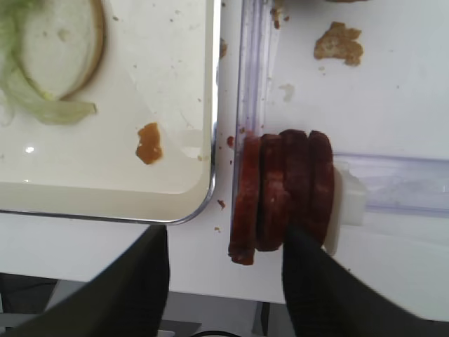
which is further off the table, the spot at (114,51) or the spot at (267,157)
The spot at (267,157)
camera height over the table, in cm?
20.5 centimetres
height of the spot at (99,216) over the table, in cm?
2.6 centimetres
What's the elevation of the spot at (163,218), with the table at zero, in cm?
2.4 centimetres
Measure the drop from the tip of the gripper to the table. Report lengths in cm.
9.2 centimetres
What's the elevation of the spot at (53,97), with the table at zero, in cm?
1.8 centimetres
